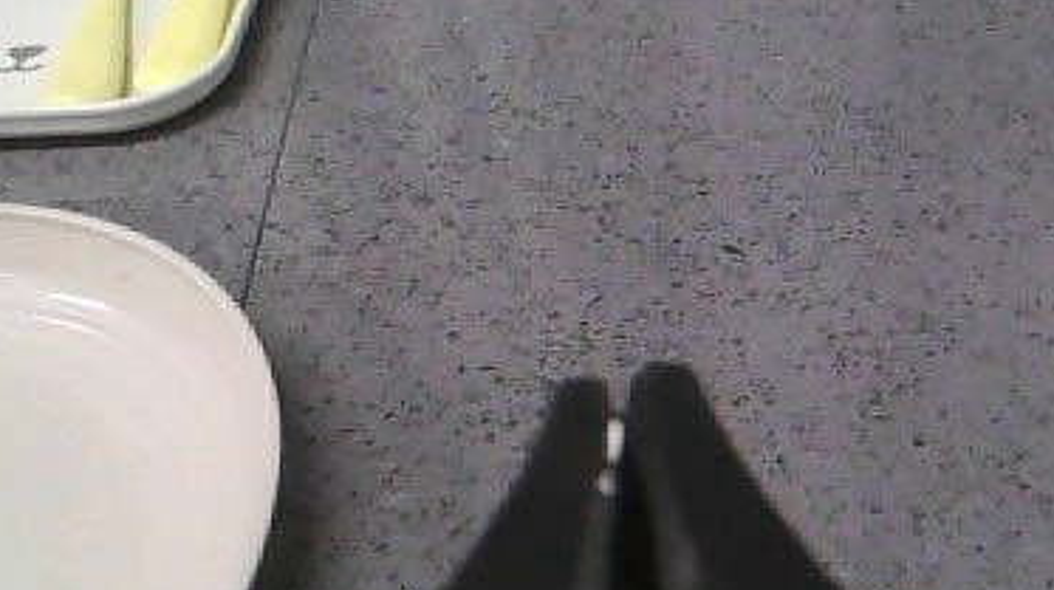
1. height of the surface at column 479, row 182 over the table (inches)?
0.0 in
